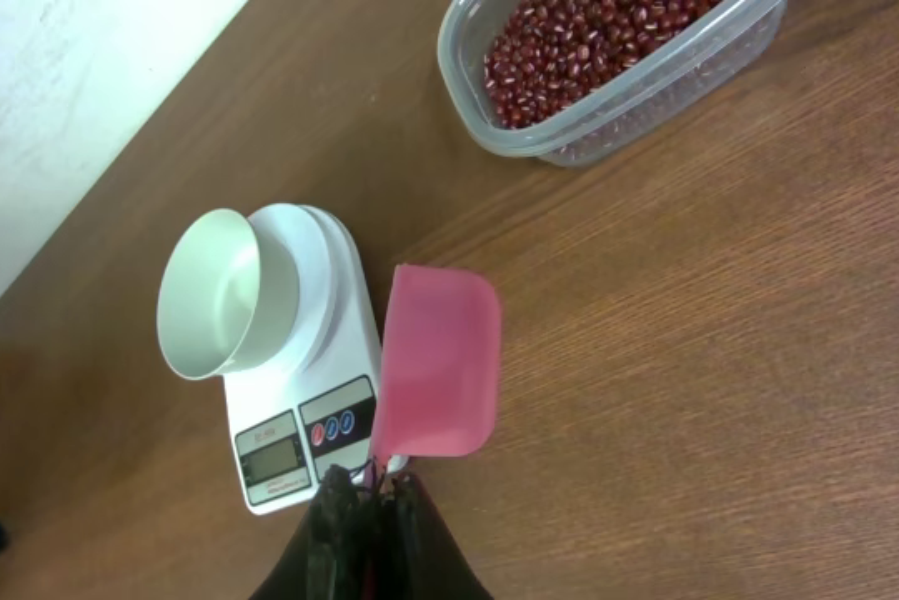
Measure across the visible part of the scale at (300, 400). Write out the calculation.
Actual span ≈ 20.7 cm
Opposite edges: (302, 207), (302, 500)
Span in the image = 500 − 207 = 293 px
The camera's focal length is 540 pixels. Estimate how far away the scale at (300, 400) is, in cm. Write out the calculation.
Distance = focal length × actual span ÷ span in the image = 540 × 20.7 ÷ 293 = 38.2 cm
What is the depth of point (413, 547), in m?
0.065
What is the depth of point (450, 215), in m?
0.360
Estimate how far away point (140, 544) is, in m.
0.512
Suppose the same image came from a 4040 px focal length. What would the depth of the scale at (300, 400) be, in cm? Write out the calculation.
Distance = focal length × actual span ÷ span in the image = 4040 × 20.7 ÷ 293 = 285.4 cm
